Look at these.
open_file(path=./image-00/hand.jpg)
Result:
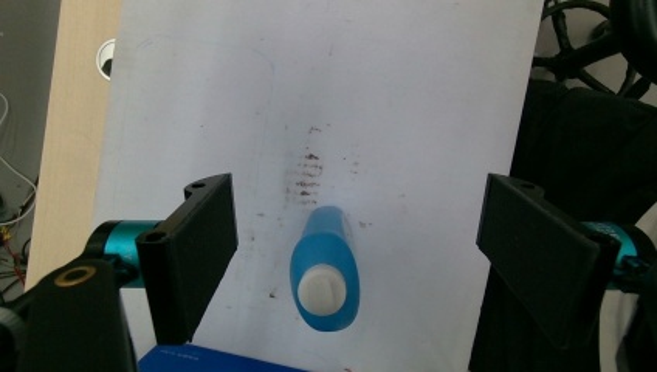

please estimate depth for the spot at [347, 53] 0.407 m.
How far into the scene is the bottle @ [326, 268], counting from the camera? 0.230 m.
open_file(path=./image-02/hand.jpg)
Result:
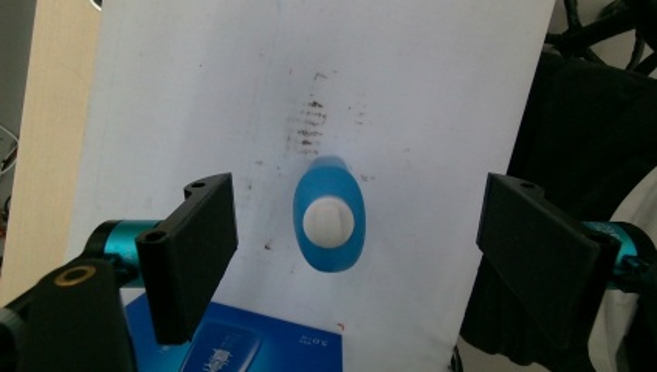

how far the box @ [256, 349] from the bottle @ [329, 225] 0.230 m.
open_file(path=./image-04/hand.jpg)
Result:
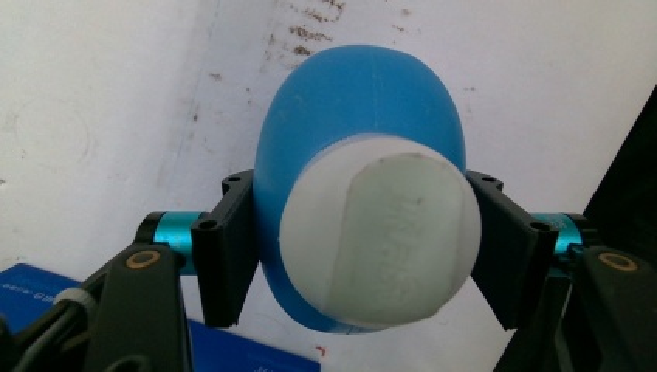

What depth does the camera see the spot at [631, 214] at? 0.287 m.
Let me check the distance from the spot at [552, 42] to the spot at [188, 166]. 0.269 m.
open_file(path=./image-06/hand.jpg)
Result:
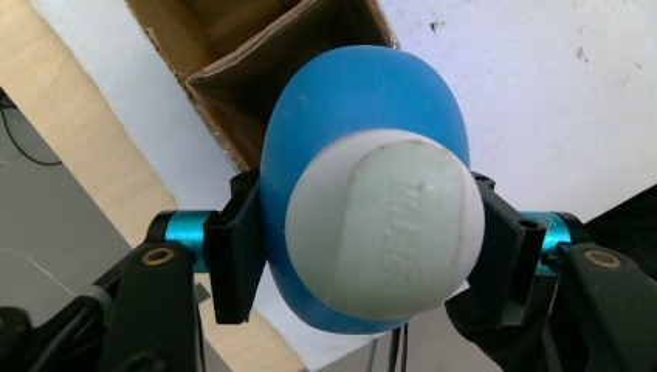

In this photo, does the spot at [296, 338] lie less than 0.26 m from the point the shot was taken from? No.
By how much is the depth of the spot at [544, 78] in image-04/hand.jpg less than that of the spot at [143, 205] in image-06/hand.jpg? 0.123 m.
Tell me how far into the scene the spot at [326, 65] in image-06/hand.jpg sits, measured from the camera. 0.092 m.
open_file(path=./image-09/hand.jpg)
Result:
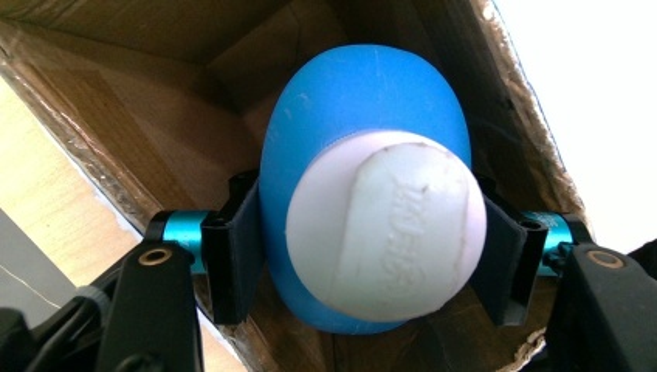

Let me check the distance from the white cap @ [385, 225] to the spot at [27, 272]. 1.307 m.
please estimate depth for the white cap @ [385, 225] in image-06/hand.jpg 0.063 m.
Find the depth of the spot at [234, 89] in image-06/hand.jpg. 0.245 m.
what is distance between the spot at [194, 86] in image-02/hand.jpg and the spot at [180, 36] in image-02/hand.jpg 0.059 m.
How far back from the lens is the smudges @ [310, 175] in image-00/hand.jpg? 0.416 m.
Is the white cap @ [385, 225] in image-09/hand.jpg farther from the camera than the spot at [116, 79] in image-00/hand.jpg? No.
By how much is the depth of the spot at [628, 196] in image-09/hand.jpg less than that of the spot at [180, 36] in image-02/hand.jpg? 0.130 m.
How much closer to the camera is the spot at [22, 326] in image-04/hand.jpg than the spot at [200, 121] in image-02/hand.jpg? 0.191 m.
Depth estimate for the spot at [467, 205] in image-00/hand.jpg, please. 0.409 m.
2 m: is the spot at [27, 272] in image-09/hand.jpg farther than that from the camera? No.
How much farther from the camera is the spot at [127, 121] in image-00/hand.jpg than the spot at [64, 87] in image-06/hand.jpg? 0.090 m.
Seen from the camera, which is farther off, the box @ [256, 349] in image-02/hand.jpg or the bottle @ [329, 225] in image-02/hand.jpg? The box.
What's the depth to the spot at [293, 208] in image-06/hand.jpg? 0.068 m.
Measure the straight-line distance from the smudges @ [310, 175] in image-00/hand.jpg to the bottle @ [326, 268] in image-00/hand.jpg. 0.199 m.
